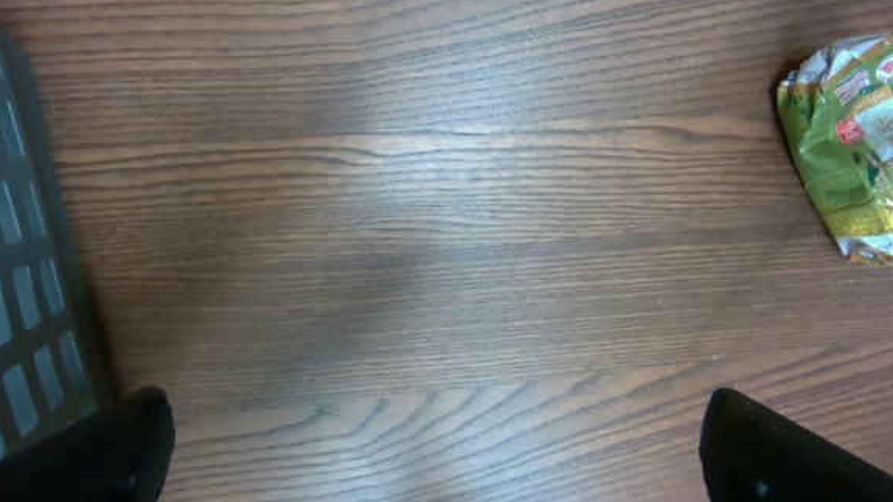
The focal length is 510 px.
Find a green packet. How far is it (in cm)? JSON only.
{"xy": [850, 95], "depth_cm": 28.7}
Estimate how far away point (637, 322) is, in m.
0.329
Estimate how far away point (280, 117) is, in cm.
28.4
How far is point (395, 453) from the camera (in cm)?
31.9
